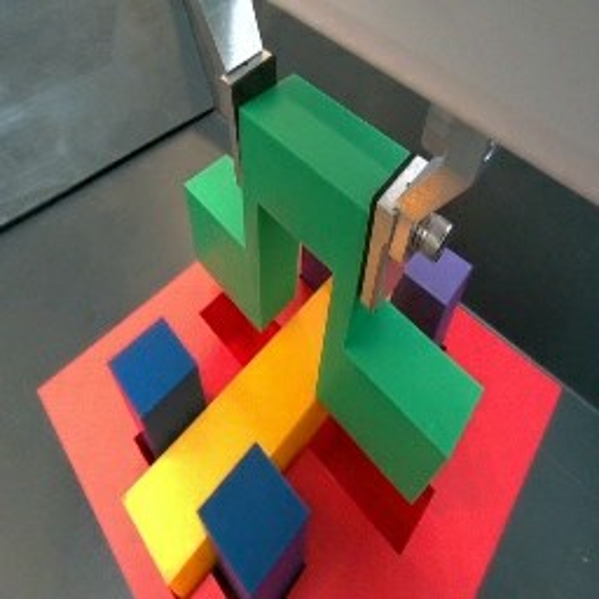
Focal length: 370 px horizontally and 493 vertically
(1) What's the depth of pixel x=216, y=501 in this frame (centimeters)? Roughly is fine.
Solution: approx. 13 cm
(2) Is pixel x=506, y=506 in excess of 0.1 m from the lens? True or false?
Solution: true
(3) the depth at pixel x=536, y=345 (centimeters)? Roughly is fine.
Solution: approx. 30 cm
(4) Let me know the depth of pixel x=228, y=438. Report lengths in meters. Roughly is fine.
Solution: approx. 0.18 m
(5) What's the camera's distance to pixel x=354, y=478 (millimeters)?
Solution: approx. 239 mm
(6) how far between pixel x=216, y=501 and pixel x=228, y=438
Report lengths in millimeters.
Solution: approx. 43 mm
